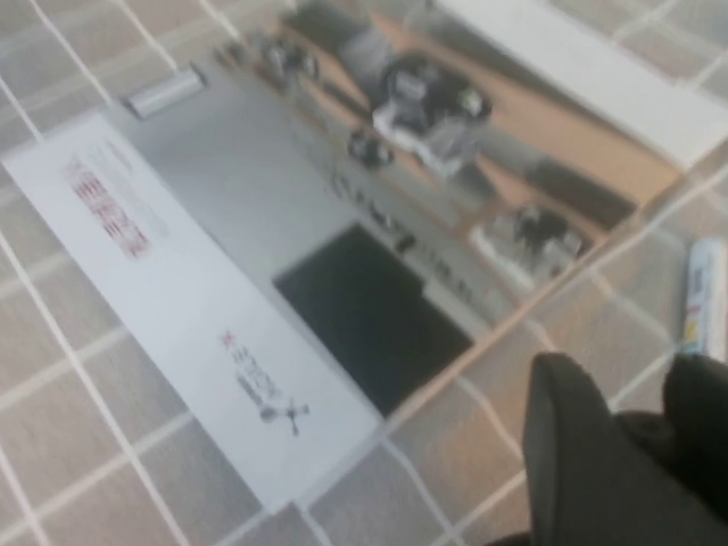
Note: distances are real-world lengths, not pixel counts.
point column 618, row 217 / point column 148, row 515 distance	230 millimetres
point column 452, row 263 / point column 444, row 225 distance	20 millimetres
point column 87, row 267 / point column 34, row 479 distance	91 millimetres
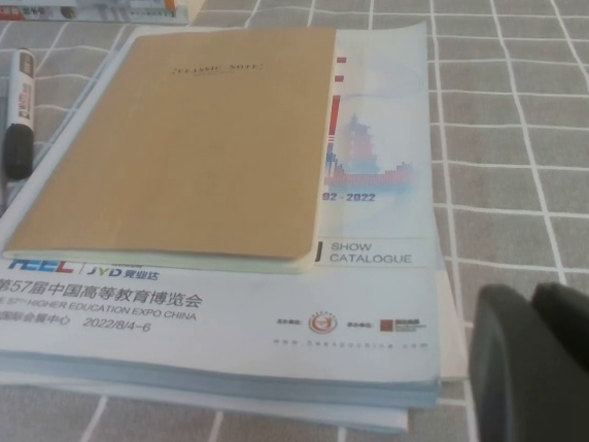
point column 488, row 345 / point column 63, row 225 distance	236 millimetres
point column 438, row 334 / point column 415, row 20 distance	315 millimetres
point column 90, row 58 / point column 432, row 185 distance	274 millimetres
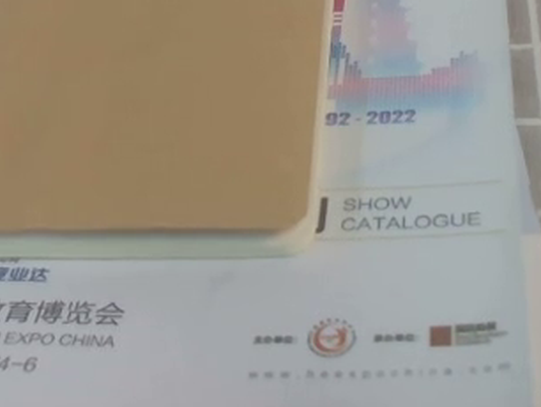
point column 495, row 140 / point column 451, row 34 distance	51 millimetres
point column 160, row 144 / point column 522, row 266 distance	104 millimetres
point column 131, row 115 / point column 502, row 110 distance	107 millimetres
